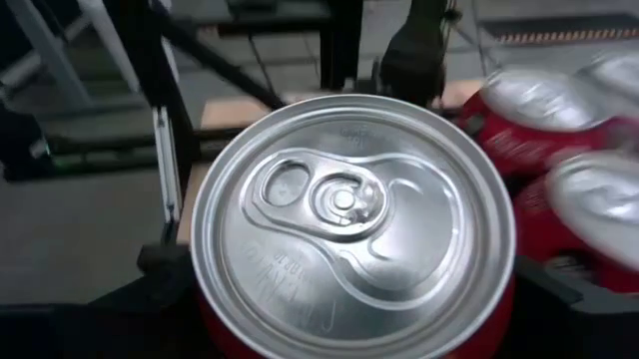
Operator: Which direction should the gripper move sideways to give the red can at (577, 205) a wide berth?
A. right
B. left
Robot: B
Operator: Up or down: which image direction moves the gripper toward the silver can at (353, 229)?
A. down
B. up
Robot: B
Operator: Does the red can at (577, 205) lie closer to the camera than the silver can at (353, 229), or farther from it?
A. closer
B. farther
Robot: B
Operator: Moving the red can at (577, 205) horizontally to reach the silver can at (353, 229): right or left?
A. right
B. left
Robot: B
